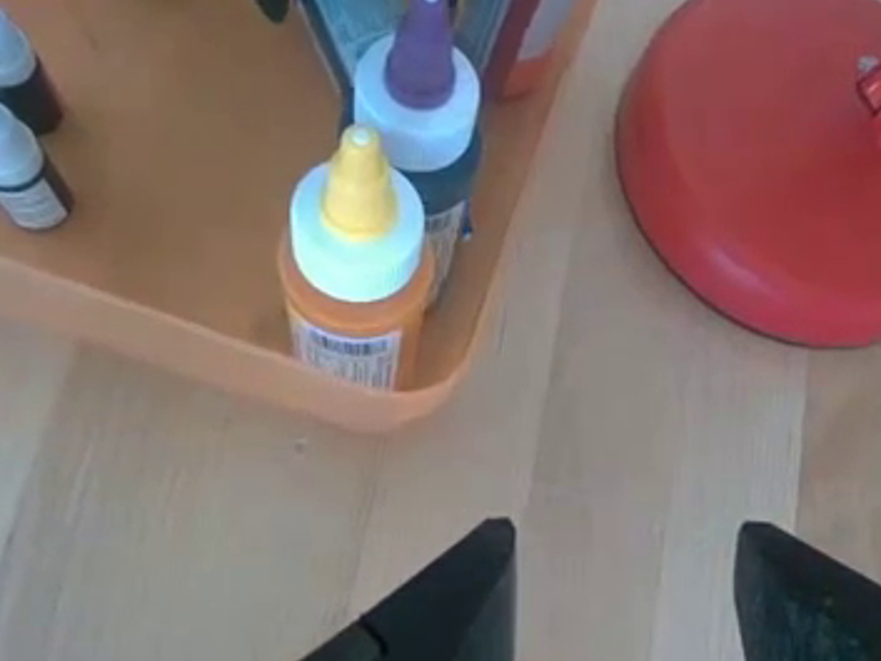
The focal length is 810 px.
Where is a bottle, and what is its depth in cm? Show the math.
Location: (358, 258)
Opposite edges: (287, 240), (432, 270)
Size in the image = sqrt((432 - 287)**2 + (270 - 240)**2) = 148 px
Physical size ~ 3.0 cm
Distance = focal length * physical size / size in the image = 810 * 3.0 / 148 = 16.4 cm
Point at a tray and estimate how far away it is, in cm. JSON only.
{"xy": [190, 138], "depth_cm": 26.2}
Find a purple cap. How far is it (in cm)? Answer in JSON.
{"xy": [418, 73], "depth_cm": 16.6}
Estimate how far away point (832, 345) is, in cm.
29.4
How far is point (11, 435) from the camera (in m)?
0.226
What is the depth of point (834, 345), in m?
0.294
